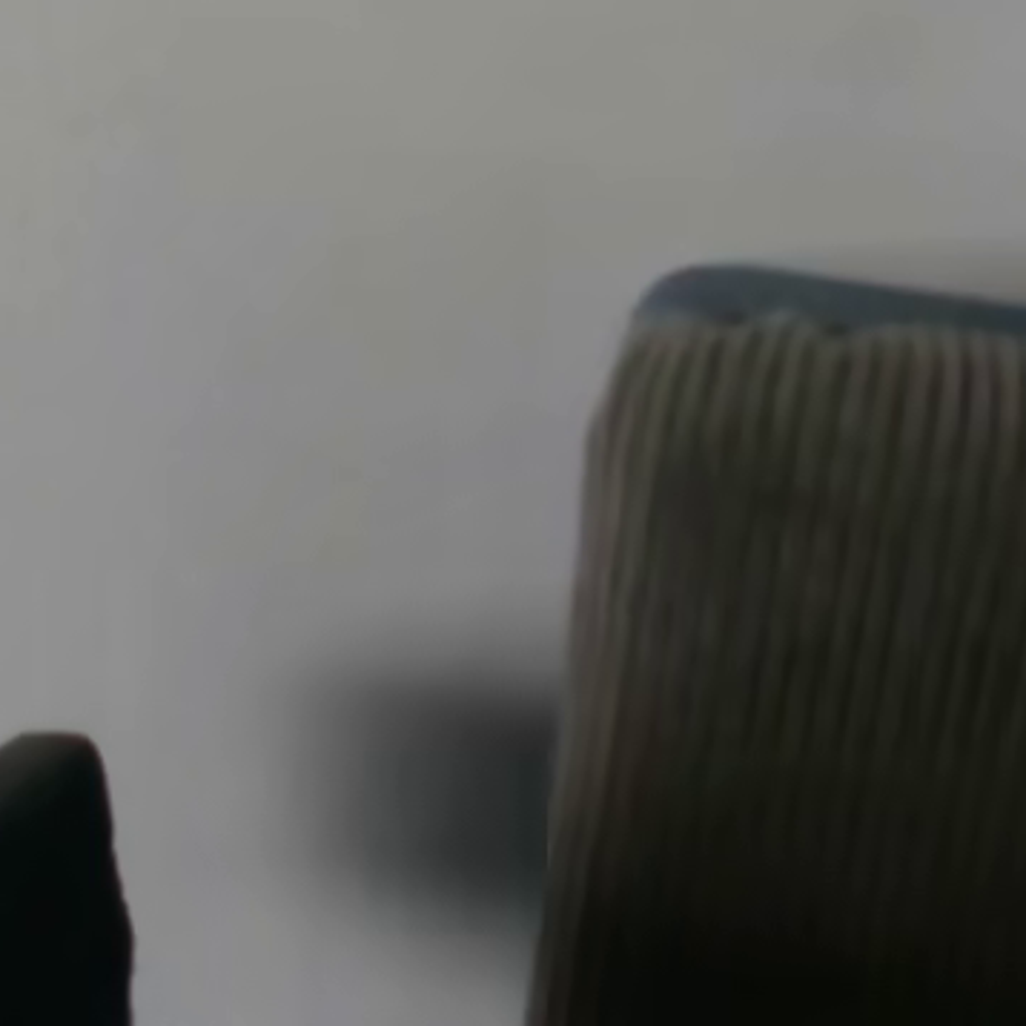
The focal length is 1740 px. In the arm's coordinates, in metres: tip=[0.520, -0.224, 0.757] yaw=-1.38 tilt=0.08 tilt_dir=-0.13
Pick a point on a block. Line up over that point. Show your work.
Block: at (1004, 654)
Where the gripper would land: (773, 775)
Offset right in the image ≈ 0.013 m
Offset up in the image ≈ 0.014 m
Image right, in the arm's axes = (cos(yaw), sin(yaw)) = (cos(-1.38), sin(-1.38)) = (0.190, -0.982)
Image up, in the arm's axes = (-sin(yaw), cos(yaw)) = (0.982, 0.190)
Move = offset right × image right + offset up × image up = 0.013 × (0.190, -0.982) + 0.014 × (0.982, 0.190) = (0.016, -0.010) m
Target = tip + move = (0.520, -0.224) + (0.016, -0.010) = (0.536, -0.234) m
Distance to move = √(0.016² + (-0.010)²) = 0.019 m
Lined up to begin with (within 0.02 m)? 0.019 < 0.02, so yes
